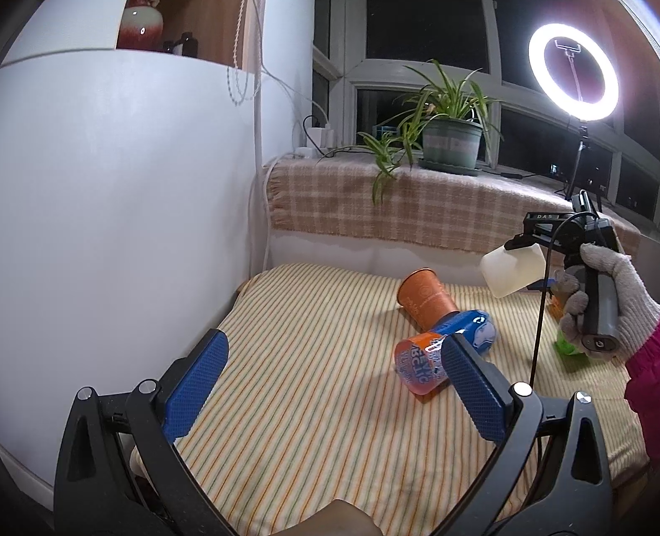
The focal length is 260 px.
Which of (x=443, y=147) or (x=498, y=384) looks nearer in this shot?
(x=498, y=384)

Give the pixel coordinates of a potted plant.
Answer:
(451, 137)

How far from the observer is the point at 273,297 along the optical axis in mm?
414

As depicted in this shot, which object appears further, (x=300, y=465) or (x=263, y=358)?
(x=263, y=358)

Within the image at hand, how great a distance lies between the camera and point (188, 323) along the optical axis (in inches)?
13.64

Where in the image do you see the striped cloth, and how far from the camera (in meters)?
[310, 329], 0.344 meters

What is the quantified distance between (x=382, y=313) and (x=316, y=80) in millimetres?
885

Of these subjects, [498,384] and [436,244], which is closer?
[498,384]

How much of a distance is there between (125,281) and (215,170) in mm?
219

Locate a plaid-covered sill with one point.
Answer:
(393, 209)

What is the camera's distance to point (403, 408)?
23.3 centimetres

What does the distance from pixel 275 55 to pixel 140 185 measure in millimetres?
411

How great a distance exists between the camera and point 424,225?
1.419 feet

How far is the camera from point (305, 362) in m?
0.292

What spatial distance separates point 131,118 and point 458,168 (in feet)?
1.761

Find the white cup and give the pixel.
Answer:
(514,270)

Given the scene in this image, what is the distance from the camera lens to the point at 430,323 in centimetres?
30.6

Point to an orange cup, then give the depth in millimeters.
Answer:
(424, 295), 324 millimeters

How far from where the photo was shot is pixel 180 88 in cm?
23.4

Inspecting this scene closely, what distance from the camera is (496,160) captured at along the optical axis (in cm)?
91.8

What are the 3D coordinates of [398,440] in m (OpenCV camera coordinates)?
(0.064, 0.165, 0.200)

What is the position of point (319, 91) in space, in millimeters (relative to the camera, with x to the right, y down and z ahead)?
(-42, -687, 841)
